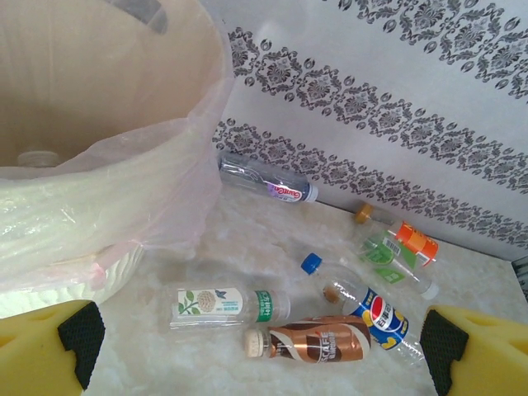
Input: Does the blue-capped cola bottle at column 371, row 309 lie within pixel columns width / 2 to width?
A. yes
B. no
Output: A
Input: Which has fewer pixel columns between it and the image's right edge: the blue-capped cola bottle at column 371, row 309 or the green-labelled bottle at column 223, row 304?
A. the green-labelled bottle
B. the blue-capped cola bottle
Output: B
Input: If the robot's rightward approach in the camera view was meant to end in line with the green-labelled bottle at column 223, row 304, which error did it make, overshot or stopped short?
A. overshot
B. stopped short
Output: A
